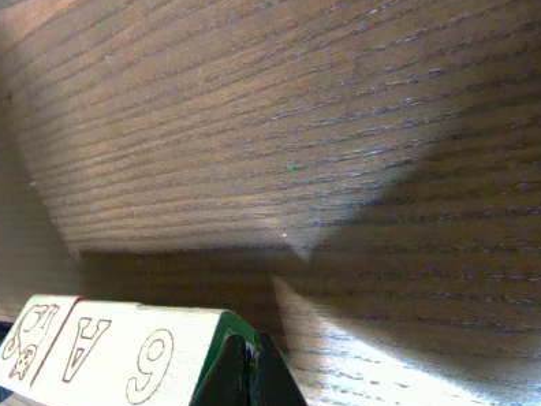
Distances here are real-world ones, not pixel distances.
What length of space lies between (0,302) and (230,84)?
0.582 ft

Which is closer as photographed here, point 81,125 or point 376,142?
point 376,142

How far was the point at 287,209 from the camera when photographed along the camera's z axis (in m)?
0.105

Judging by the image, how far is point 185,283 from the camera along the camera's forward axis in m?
0.130

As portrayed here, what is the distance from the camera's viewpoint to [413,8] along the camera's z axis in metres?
0.082

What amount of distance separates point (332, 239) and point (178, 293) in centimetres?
5.6

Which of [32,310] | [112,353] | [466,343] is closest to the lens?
[466,343]

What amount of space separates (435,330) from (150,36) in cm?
10.0

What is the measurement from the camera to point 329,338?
10.5 centimetres

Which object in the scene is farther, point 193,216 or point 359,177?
point 193,216

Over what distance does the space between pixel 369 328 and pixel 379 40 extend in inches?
2.37

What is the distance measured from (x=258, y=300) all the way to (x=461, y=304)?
49 mm

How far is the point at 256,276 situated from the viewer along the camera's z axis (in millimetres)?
114

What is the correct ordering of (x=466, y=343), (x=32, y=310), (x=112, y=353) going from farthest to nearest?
1. (x=32, y=310)
2. (x=112, y=353)
3. (x=466, y=343)

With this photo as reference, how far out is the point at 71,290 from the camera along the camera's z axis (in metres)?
0.167

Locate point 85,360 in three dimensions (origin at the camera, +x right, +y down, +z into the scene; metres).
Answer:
(-0.049, 0.042, 0.113)

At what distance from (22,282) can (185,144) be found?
0.124 metres

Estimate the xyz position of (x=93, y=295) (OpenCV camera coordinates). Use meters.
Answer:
(-0.066, 0.034, 0.159)

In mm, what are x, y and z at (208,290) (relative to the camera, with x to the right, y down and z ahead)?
(-18, 25, 125)

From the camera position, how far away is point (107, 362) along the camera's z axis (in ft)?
0.356

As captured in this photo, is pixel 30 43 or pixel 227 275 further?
pixel 30 43

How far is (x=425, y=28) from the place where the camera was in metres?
0.081

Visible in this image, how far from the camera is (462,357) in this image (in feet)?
0.293
